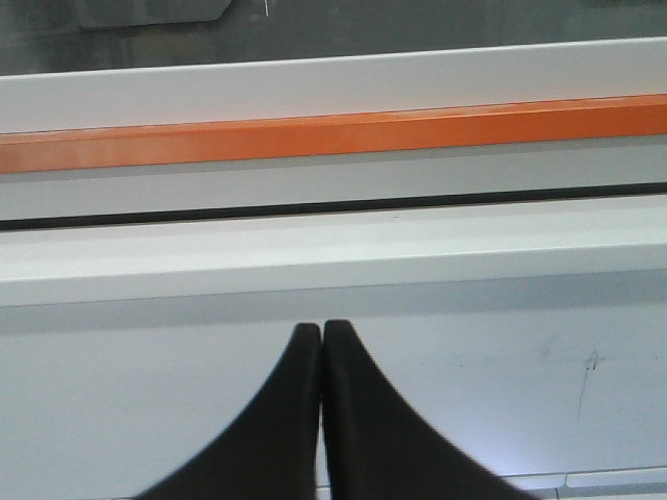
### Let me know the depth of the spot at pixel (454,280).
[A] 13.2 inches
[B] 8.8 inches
A

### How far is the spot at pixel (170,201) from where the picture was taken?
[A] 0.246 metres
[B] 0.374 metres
B

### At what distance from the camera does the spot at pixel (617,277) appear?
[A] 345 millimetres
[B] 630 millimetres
A

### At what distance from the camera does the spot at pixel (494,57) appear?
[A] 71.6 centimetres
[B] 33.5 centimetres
B

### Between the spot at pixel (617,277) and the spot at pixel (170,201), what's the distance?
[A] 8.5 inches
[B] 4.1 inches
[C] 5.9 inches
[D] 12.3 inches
D

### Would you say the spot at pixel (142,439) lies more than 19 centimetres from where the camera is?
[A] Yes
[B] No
A

